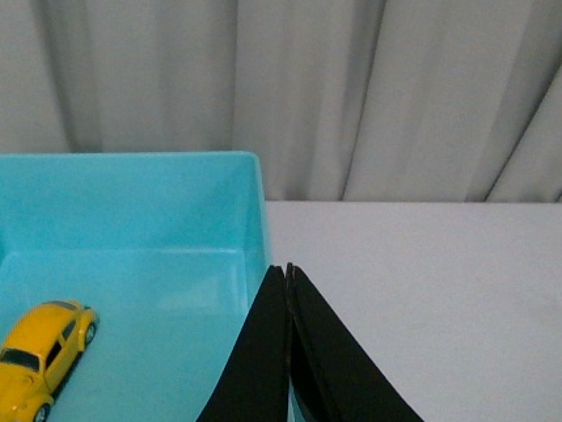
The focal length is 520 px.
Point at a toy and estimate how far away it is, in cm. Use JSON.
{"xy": [11, 404], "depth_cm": 31.7}
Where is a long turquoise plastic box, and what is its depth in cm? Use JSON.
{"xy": [153, 237], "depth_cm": 47.6}
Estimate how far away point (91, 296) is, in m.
0.435
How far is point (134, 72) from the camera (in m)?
0.466
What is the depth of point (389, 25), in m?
0.433
